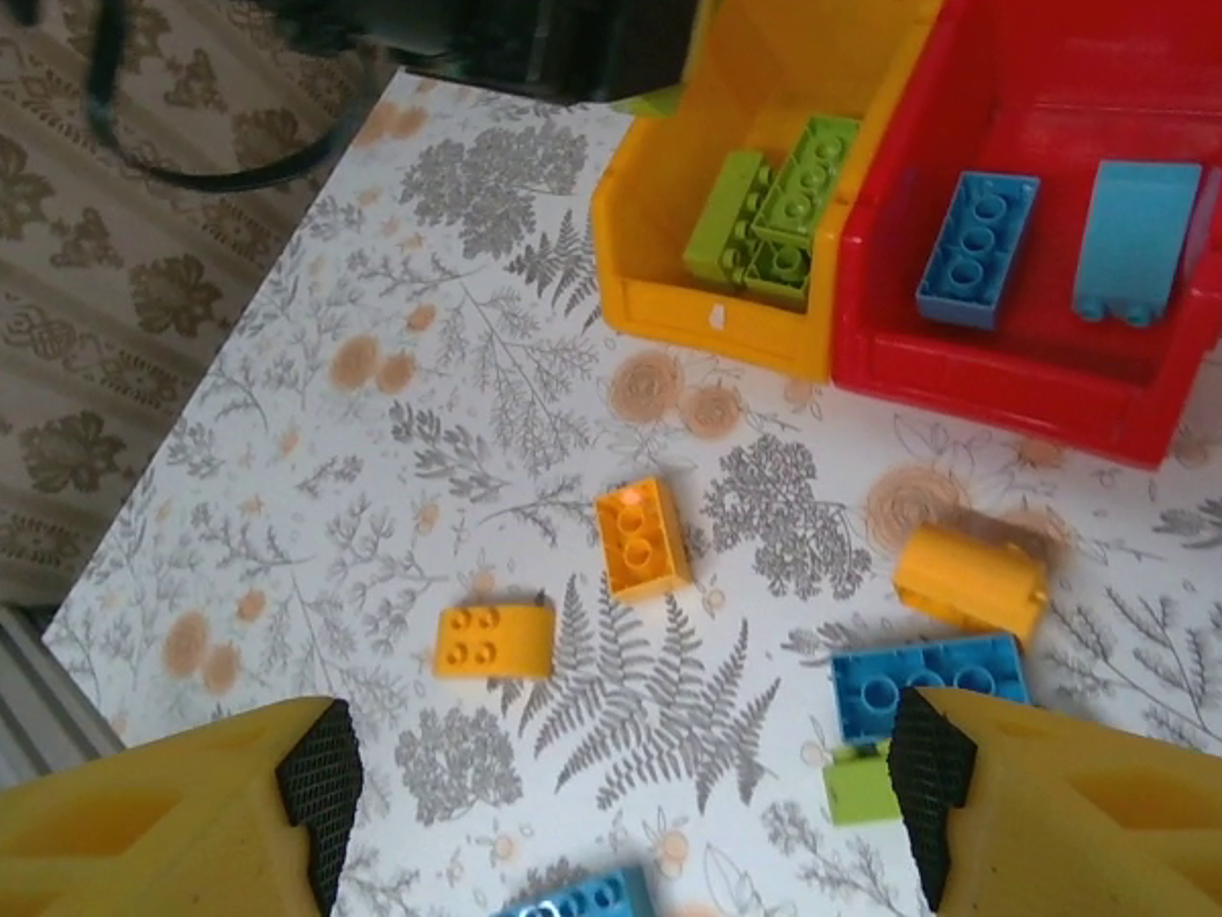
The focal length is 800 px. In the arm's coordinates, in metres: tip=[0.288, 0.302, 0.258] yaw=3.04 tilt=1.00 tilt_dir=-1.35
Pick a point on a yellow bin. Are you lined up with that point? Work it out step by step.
Yellow bin: pixel (715, 314)
Spot straight below the gripper: (919, 804)
Error right in the picture ≈ -0.043 m
Error up in the picture ≈ 0.199 m
Picture right, in the arm's axes = (cos(yaw), sin(yaw)) = (cos(3.04), sin(3.04)) = (-0.995, 0.101)
Picture up, in the arm's axes = (-sin(yaw), cos(yaw)) = (-0.101, -0.995)
Move = error right × picture right + error up × picture up = -0.043 × (-0.995, 0.101) + 0.199 × (-0.101, -0.995) = (0.023, -0.202) m
New position = tip + move = (0.288, 0.302) + (0.023, -0.202) = (0.311, 0.100) m
Distance to move = √(0.023² + (-0.202)²) = 0.203 m
Lined up (within 0.02 m)? 0.203 ≥ 0.02, so no
